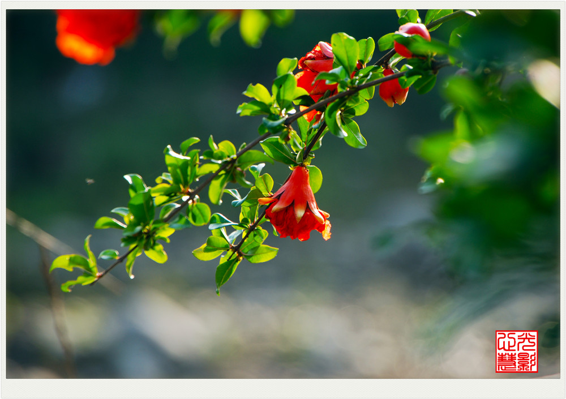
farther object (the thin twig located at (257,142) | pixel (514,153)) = thin twig located at (257,142)
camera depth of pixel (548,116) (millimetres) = 215
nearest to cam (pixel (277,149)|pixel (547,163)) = pixel (547,163)
